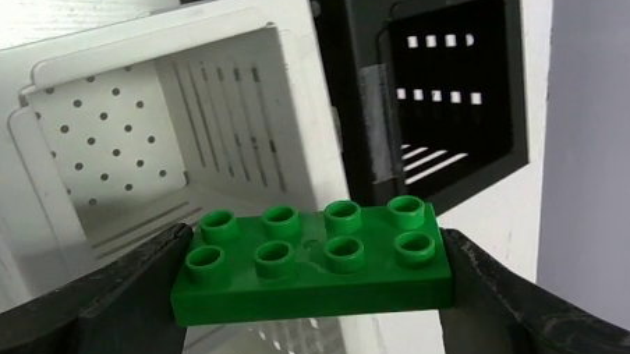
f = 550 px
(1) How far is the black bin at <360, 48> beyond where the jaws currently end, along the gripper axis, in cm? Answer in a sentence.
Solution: The forward distance from the fingertips along the approach axis to the black bin at <360, 48> is 7.8 centimetres.
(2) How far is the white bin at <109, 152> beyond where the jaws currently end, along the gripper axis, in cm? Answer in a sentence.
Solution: The forward distance from the fingertips along the approach axis to the white bin at <109, 152> is 8.4 centimetres.
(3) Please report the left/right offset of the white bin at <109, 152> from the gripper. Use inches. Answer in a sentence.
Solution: I need to move sideways to line up with the white bin at <109, 152>, and the move is 3.9 inches left.
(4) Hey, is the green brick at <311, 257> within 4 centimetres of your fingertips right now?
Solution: Yes
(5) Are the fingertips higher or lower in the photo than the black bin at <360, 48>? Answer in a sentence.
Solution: The fingertips are lower in the photo.
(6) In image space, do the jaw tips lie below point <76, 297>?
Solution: No.
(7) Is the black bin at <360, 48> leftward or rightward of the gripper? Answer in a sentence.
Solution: The black bin at <360, 48> is positioned to the gripper's right.
